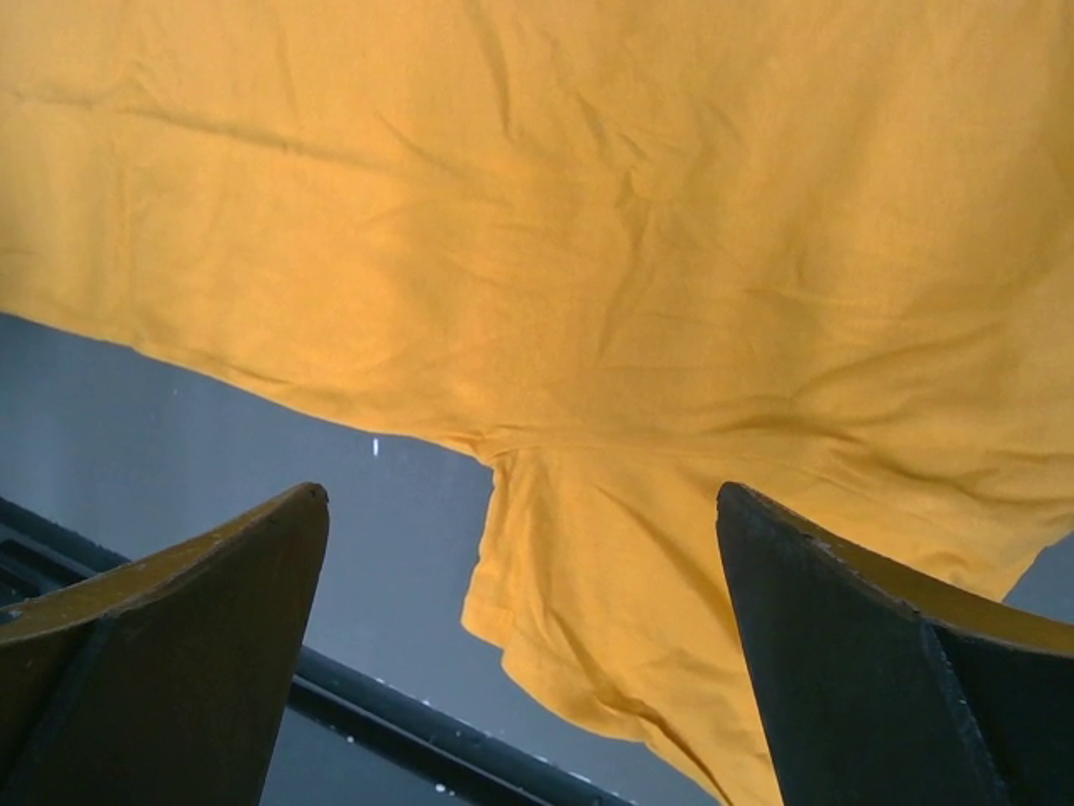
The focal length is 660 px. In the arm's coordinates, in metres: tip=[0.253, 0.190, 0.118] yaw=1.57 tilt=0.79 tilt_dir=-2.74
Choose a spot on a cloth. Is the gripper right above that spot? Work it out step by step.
Cloth: pixel (640, 252)
Going straight down, the gripper lands at: (625, 421)
Offset right in the image ~ 0.004 m
Offset up in the image ~ 0.061 m
Image right, in the arm's axes = (cos(yaw), sin(yaw)) = (cos(1.57), sin(1.57)) = (0.001, 1.000)
Image up, in the arm's axes = (-sin(yaw), cos(yaw)) = (-1.000, 0.001)
Move = offset right * image right + offset up * image up = 0.004 * (0.001, 1.000) + 0.061 * (-1.000, 0.001) = (-0.061, 0.004) m
Goal = tip + move = (0.253, 0.190) + (-0.061, 0.004) = (0.192, 0.194) m
Length of the move = sqrt((-0.061)**2 + 0.004**2) = 0.061 m
Lined up (within 0.02 m)? 0.061 >= 0.02, so no
